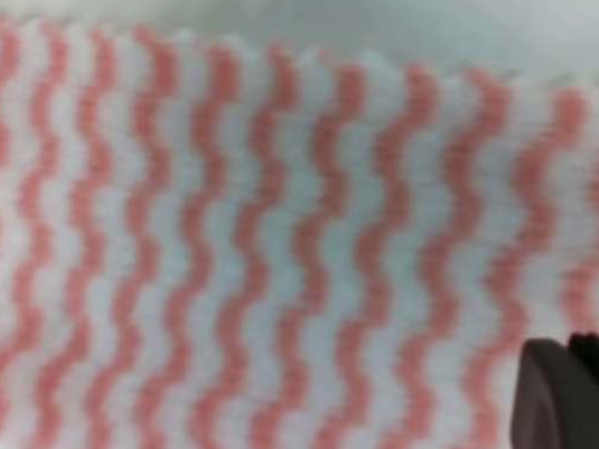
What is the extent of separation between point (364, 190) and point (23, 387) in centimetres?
10.1

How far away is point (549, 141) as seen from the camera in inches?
5.94

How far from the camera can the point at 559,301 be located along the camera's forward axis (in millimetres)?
151

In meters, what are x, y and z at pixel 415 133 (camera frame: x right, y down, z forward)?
(0.025, -0.020, 0.157)

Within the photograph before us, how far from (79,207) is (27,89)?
0.032 m

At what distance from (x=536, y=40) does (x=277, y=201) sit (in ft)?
0.218

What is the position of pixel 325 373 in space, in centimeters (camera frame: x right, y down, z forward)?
(0.6, 3.4, 16.3)

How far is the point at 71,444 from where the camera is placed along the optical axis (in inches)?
7.09

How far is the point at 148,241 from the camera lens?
172 mm

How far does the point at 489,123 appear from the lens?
0.506 feet

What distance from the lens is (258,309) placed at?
6.53 inches

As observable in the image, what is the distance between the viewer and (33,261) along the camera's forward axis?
0.178m

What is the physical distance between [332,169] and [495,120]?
0.121 feet

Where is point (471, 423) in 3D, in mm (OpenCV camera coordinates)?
(38, 44, 157)

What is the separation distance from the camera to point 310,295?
0.164m

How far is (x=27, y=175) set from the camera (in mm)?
177

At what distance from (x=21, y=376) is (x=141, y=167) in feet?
0.207
